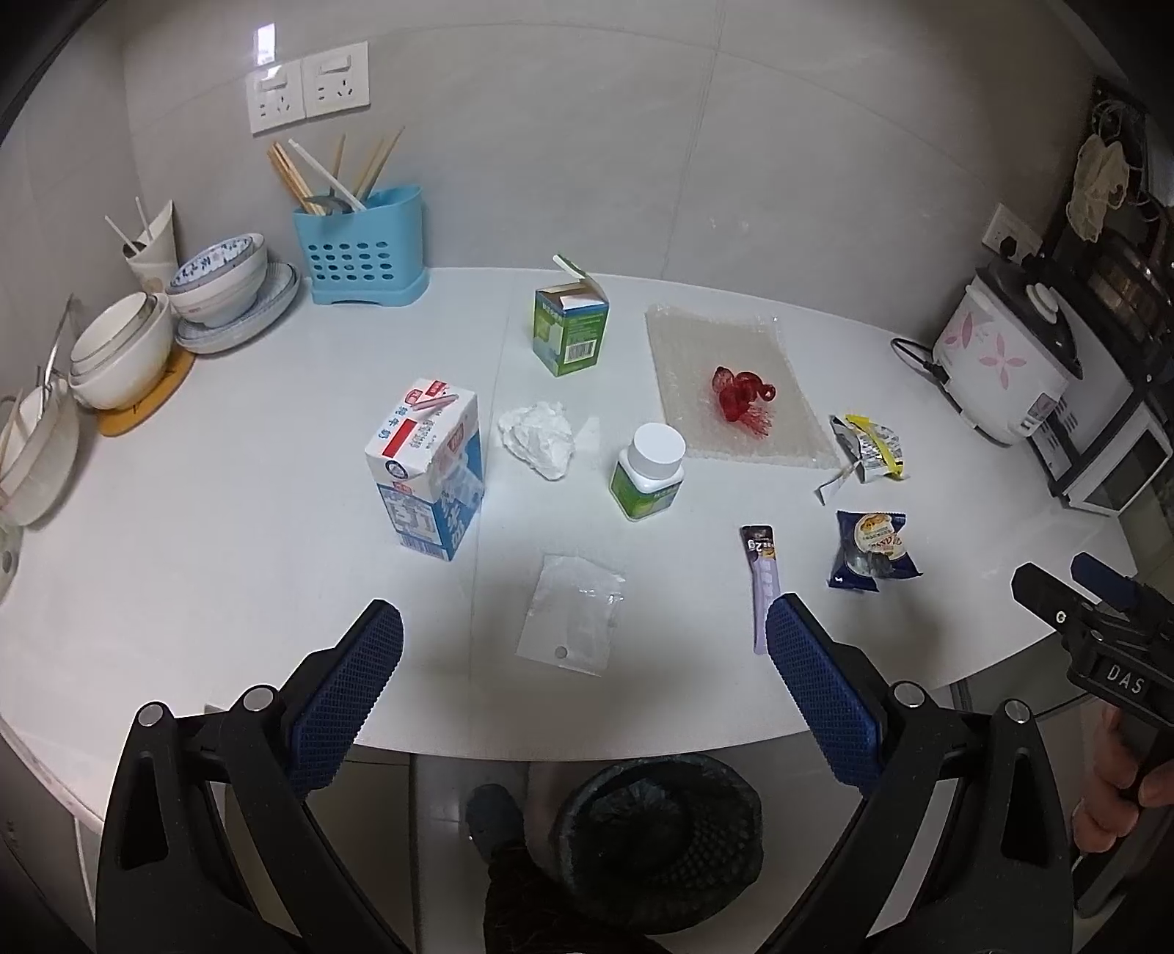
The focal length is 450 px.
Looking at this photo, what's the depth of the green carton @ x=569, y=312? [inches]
14.7
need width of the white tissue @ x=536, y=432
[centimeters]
5.1
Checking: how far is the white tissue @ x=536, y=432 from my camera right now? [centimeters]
35.1
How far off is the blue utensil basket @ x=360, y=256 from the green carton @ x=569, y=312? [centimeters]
27.2
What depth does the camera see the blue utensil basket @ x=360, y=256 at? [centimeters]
42.6
